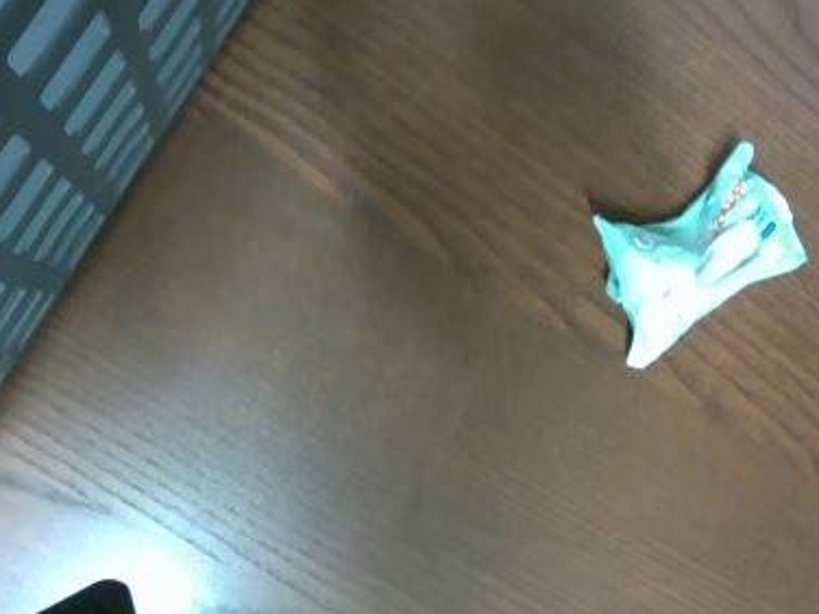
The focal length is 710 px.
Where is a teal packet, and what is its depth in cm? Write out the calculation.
Pixel: (689, 260)
Endpoints: (609, 296), (786, 207)
Apparent size = √((786 - 609)² + (296 - 207)²) = 198 px
Actual size ≈ 10.4 cm
Distance from the camera = focal length × actual size / apparent size = 710 × 10.4 / 198 = 37.3 cm
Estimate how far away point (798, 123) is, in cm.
41.4
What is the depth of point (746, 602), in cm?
40.5
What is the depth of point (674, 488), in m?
0.394
